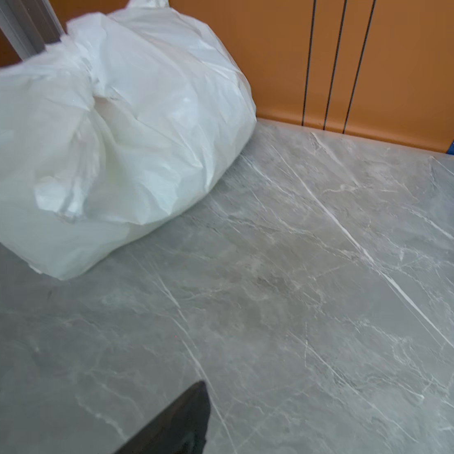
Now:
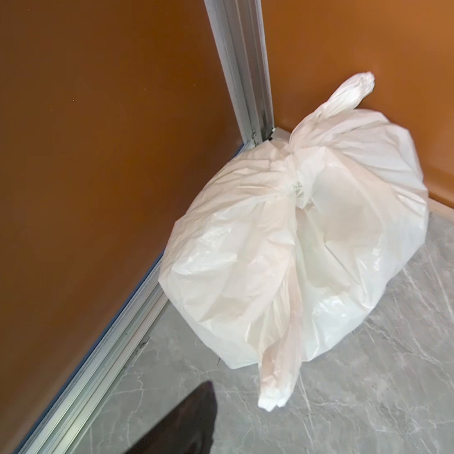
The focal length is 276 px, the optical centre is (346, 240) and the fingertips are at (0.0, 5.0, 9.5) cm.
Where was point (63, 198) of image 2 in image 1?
out of view
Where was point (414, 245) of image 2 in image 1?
[236, 110]
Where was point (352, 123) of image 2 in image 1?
[140, 12]
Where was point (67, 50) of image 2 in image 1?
out of view
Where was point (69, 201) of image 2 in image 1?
out of view
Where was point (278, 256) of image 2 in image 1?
[64, 112]
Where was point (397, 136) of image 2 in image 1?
[195, 26]
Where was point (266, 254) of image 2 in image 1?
[46, 110]
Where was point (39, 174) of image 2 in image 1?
out of view
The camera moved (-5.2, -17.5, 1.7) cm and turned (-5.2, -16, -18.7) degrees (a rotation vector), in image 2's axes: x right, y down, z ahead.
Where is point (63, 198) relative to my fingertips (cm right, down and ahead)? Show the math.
Match in image 1: out of view, so can't triangulate
Estimated depth ≈ 21.1 cm
Right of the camera ≈ -21.7 cm
Down from the camera ≈ -3.0 cm
From the fingertips = (right, down, depth) − fingertips = (-21.7, -3.0, 21.1) − (0.0, 5.0, 9.5) = (-21.7, -8.0, 11.6) cm
Between the fingers? no
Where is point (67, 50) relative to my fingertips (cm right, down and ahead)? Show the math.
Match in image 1: out of view, so can't triangulate
Estimated depth ≈ 18.4 cm
Right of the camera ≈ -18.7 cm
Down from the camera ≈ -11.9 cm
From the fingertips = (right, down, depth) − fingertips = (-18.7, -11.9, 18.4) − (0.0, 5.0, 9.5) = (-18.7, -16.9, 8.9) cm
Between the fingers? no
